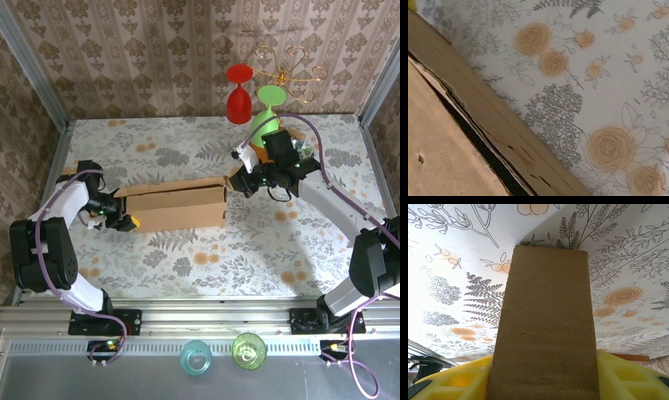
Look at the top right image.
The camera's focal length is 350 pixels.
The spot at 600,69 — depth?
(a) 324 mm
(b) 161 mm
(a) 324 mm
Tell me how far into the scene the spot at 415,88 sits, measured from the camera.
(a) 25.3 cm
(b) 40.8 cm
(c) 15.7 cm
(c) 15.7 cm
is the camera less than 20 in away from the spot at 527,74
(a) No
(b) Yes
(b) Yes
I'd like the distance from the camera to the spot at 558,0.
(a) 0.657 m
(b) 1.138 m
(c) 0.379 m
(c) 0.379 m
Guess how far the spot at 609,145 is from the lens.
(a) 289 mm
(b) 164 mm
(a) 289 mm
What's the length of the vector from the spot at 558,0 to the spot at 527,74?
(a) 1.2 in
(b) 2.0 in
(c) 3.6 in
(c) 3.6 in
